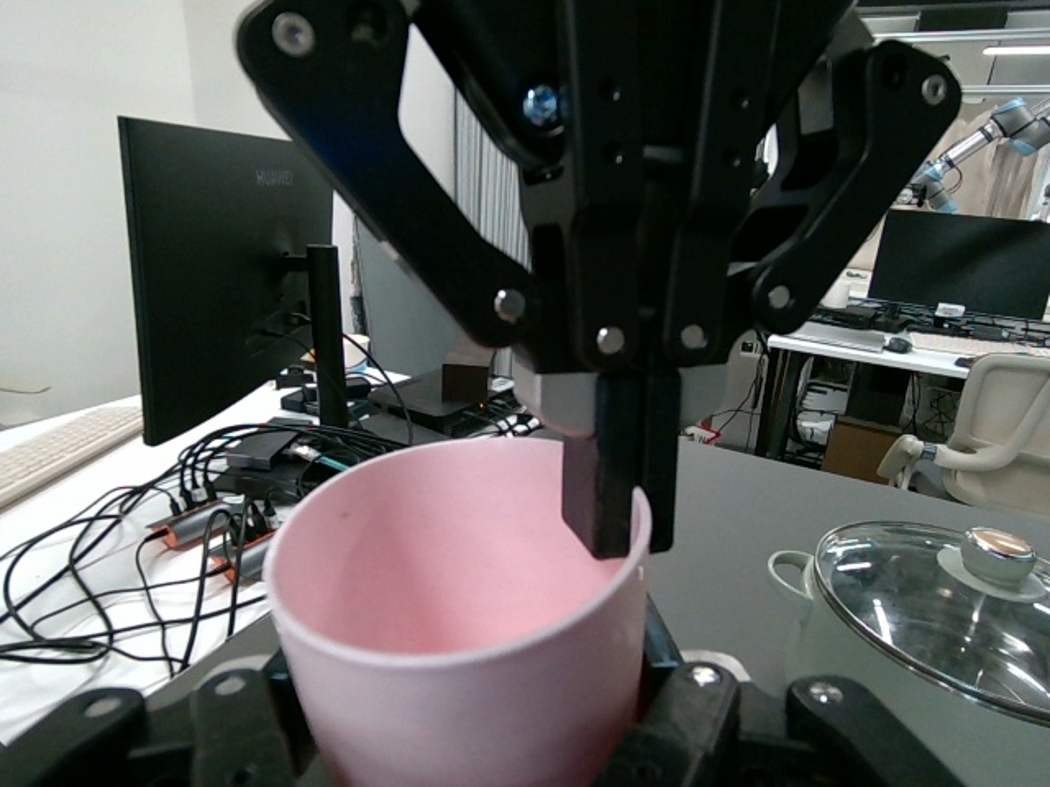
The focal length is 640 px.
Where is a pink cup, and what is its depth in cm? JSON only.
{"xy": [489, 696], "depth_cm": 8.8}
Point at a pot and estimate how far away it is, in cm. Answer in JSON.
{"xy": [924, 614], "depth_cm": 45.8}
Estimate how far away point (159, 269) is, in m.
0.624
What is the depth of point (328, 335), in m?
0.885
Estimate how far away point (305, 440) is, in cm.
88.1
